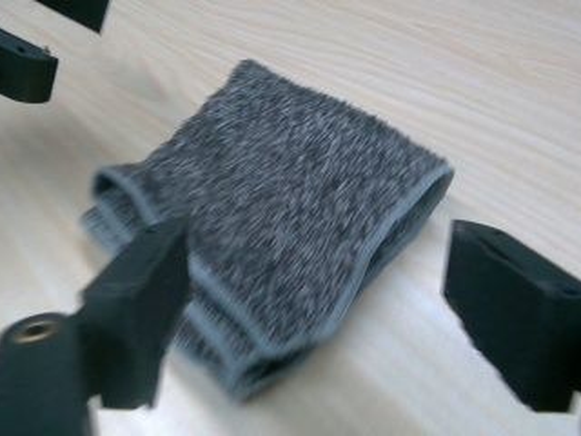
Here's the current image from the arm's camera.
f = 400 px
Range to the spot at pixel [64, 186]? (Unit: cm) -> ~24.1 centimeters.
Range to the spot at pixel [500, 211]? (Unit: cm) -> ~20.8 centimeters.
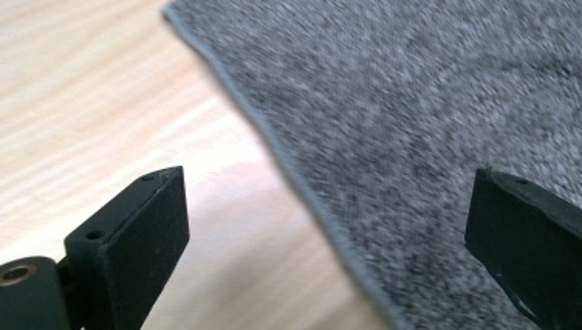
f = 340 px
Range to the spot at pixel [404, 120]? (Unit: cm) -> ~14.8 centimeters.
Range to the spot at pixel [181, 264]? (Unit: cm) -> ~12.2 centimeters.
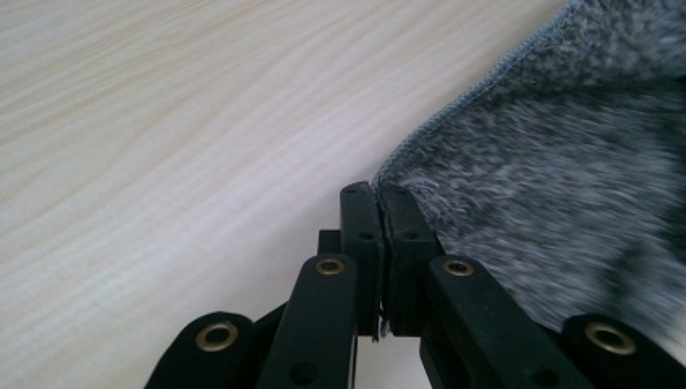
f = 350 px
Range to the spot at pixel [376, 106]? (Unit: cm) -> ~19.7 centimeters.
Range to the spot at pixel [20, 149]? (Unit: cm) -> ~17.7 centimeters.
